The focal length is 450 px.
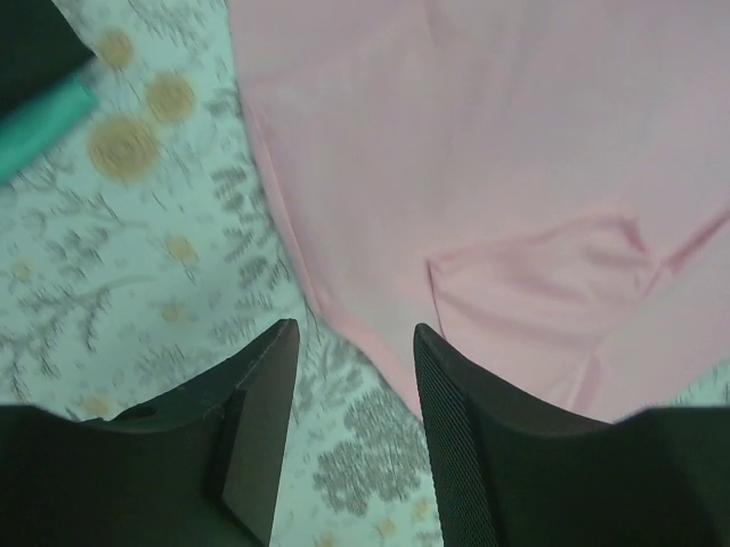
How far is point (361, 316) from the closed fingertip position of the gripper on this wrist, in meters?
0.148

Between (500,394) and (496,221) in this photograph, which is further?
(496,221)

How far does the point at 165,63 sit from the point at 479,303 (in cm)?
24.7

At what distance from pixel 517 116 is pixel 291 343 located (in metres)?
0.232

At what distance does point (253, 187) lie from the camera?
27.6 cm

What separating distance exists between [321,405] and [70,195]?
0.668 ft

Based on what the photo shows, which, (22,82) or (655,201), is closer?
(22,82)

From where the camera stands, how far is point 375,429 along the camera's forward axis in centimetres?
31.1

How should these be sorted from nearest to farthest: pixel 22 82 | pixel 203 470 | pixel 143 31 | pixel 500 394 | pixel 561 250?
1. pixel 203 470
2. pixel 500 394
3. pixel 22 82
4. pixel 143 31
5. pixel 561 250

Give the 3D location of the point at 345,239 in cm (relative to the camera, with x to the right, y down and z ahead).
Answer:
(-0.7, -2.4, 28.8)

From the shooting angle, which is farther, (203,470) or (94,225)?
(94,225)

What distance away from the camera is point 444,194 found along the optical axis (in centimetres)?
29.2

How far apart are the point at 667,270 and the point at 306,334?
0.263m

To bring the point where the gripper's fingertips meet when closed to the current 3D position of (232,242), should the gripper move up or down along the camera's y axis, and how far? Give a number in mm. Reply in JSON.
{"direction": "up", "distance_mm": 40}

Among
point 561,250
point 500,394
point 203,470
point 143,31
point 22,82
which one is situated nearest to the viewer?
point 203,470

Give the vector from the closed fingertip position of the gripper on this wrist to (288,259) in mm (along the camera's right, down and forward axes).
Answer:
(-42, -30, 136)

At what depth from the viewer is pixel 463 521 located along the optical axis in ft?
0.264

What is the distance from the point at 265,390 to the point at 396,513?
10.67 inches

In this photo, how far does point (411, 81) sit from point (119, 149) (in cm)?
18.2

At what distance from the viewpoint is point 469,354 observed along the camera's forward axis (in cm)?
31.0

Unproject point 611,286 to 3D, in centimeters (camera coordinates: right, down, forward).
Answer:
(18.3, 0.6, 31.7)

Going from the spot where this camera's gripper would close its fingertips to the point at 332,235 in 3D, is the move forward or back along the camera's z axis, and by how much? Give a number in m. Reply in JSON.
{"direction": "forward", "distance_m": 0.137}

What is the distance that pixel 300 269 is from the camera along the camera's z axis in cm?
28.7

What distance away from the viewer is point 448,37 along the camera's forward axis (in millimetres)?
277

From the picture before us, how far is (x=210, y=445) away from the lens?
2.58 inches

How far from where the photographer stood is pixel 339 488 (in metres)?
0.314

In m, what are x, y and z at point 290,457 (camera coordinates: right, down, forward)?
(-0.045, 0.124, 0.306)
